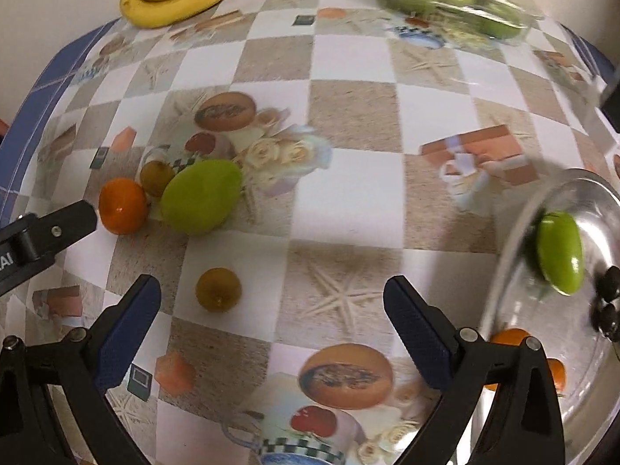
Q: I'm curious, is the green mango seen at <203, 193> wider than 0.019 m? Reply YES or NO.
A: YES
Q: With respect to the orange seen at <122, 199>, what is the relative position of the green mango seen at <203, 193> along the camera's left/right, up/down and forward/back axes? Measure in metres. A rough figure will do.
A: Right 0.06 m, up 0.00 m, back 0.01 m
